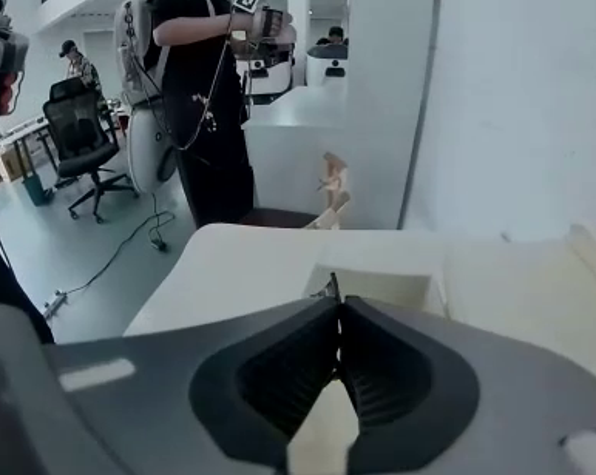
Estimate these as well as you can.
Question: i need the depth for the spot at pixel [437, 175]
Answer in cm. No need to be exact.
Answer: 58 cm

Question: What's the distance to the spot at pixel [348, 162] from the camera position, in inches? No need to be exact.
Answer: 32 in

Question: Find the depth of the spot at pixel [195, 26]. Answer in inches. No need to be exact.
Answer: 21 in

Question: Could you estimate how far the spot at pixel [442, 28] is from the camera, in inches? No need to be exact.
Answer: 16 in

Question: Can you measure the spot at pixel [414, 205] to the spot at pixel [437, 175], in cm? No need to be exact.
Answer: 25 cm

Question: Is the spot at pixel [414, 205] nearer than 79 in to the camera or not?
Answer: Yes

